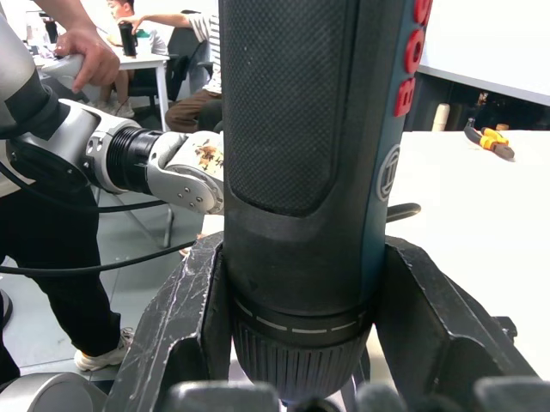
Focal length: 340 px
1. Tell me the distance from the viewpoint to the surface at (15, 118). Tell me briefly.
The scene depth at the surface at (15, 118) is 241 mm.
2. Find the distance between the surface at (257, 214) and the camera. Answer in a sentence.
The surface at (257, 214) has a depth from the camera of 65 mm.
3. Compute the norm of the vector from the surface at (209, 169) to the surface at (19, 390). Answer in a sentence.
Measured in 3D, the distance from the surface at (209, 169) to the surface at (19, 390) is 271 mm.
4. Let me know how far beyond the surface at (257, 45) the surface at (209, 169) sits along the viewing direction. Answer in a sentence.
The camera's distance to the surface at (209, 169) is greater than its distance to the surface at (257, 45) by 201 mm.
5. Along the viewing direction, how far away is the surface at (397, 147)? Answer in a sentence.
The distance between the lens and the surface at (397, 147) is 65 mm.
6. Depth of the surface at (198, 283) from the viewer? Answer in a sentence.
Seen from the camera, the surface at (198, 283) lies at a depth of 67 mm.
